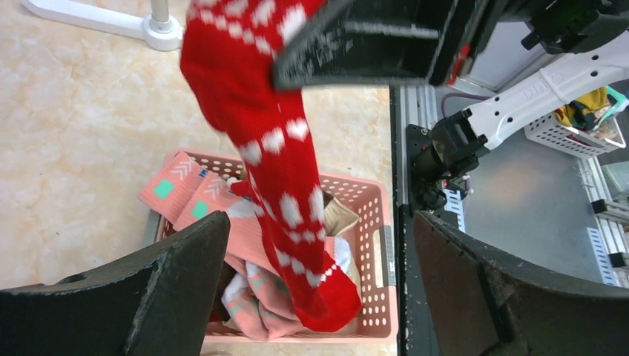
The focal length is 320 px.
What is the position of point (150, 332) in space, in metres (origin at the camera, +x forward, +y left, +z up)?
(0.082, 0.044, -0.040)

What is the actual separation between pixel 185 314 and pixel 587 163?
3.338ft

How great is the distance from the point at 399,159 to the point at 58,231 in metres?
0.528

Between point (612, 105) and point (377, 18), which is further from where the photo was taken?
point (612, 105)

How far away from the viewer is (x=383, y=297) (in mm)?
407

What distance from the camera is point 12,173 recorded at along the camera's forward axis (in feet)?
1.274

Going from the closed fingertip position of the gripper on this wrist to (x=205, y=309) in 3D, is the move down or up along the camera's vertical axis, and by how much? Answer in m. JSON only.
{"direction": "down", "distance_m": 0.030}

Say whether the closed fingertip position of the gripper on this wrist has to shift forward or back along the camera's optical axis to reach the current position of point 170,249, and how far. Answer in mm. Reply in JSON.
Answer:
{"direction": "back", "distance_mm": 54}

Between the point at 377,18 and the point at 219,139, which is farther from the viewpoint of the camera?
the point at 219,139

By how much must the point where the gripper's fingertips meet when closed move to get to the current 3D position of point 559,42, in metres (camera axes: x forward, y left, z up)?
(0.073, -0.169, 0.114)

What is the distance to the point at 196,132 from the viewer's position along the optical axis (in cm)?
49.4

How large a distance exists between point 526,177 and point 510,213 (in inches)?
4.77

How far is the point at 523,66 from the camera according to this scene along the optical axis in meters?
0.766

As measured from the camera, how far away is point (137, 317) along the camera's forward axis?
76 millimetres

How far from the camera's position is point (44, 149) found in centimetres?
41.1

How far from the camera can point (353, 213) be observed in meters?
0.471

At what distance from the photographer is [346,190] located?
1.576 ft

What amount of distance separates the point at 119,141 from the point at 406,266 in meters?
0.471

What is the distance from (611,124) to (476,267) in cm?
96.6

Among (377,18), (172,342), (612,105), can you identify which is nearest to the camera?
(172,342)

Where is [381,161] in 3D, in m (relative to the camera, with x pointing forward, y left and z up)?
(0.596, -0.115, 0.031)

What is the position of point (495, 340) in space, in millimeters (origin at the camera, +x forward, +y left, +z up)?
(80, -44, -41)

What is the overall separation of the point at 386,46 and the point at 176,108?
43.8 centimetres

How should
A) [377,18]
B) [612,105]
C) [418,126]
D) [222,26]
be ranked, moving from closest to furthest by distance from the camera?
[222,26]
[377,18]
[418,126]
[612,105]

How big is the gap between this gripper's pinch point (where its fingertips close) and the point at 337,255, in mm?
263

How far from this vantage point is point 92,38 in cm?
50.0

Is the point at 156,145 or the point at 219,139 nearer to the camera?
the point at 156,145
